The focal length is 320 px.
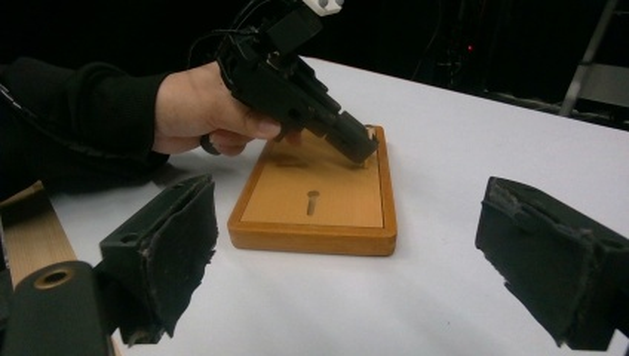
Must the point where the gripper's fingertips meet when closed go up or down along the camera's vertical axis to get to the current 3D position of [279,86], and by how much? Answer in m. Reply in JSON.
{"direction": "up", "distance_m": 0.072}

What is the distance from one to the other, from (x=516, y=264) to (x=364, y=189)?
183 millimetres

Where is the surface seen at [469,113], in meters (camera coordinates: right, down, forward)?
(0.205, -0.085, 0.424)

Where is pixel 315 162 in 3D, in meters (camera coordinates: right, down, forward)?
(0.001, -0.014, 0.299)

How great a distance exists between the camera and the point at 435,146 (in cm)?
35.4

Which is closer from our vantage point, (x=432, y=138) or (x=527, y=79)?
(x=432, y=138)

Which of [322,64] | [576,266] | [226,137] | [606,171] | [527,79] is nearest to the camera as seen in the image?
[576,266]

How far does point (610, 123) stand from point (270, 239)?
2.174 m

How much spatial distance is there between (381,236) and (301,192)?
0.078 metres

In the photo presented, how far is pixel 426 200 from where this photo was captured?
0.278 meters

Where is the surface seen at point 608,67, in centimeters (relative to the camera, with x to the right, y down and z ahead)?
(124.1, -46.4, 135.0)

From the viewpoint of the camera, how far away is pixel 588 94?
4.680 ft

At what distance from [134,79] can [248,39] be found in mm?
112

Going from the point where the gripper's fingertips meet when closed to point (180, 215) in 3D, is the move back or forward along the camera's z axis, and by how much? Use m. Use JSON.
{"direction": "back", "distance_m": 0.039}

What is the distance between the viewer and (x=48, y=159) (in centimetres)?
26.6

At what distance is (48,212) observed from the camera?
11.28 inches

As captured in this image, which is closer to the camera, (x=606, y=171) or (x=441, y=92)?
(x=606, y=171)

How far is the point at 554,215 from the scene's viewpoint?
0.068 m

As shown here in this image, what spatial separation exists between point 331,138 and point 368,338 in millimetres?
152

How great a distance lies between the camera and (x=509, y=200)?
80mm

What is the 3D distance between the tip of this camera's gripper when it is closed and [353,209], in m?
0.131

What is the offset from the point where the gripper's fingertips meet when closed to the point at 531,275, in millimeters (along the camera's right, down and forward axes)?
(42, 16, -38)

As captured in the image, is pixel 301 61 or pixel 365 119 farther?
pixel 365 119

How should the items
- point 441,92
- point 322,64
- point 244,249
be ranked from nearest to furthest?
point 244,249 → point 441,92 → point 322,64

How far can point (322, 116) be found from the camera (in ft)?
0.832

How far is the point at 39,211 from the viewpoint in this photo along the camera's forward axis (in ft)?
0.946

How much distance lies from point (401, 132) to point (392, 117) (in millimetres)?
43
